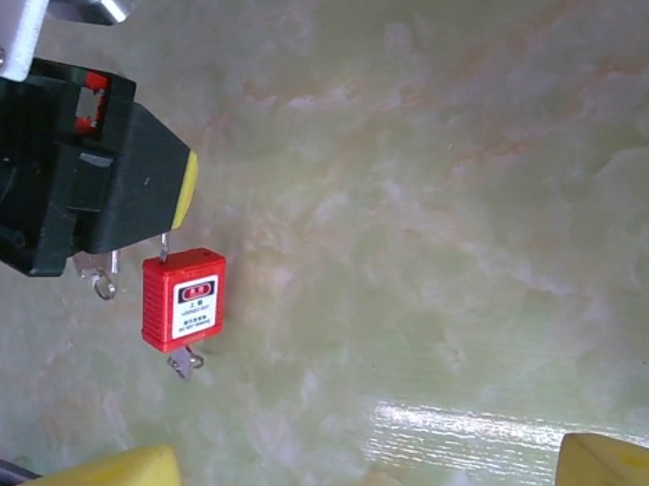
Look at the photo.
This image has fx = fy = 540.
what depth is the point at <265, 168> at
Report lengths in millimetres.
About 289 millimetres
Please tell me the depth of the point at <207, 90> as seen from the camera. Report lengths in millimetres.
About 311 millimetres
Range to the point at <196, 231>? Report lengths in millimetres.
About 324 millimetres
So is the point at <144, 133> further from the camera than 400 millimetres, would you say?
No
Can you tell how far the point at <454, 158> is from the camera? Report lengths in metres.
About 0.226 metres
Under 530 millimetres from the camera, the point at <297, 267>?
Yes
